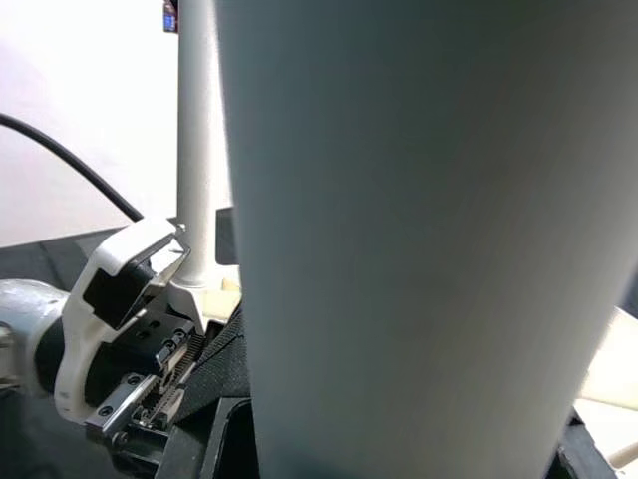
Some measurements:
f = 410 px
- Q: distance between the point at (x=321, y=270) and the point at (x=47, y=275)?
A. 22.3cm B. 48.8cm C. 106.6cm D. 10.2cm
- B
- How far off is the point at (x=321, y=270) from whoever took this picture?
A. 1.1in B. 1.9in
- B
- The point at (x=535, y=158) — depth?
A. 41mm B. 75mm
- A
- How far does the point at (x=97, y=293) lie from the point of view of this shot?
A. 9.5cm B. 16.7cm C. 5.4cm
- B
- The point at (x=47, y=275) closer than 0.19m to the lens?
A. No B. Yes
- A
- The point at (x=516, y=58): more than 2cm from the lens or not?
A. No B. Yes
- B
